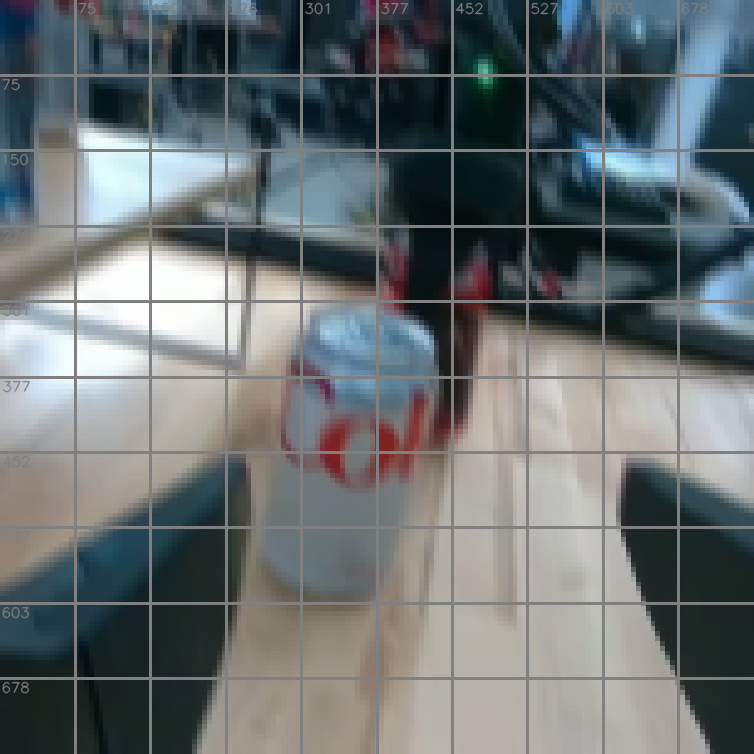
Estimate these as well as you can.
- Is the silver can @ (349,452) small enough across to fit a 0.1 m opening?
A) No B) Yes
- B
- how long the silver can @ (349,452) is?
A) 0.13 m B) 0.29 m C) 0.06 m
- A
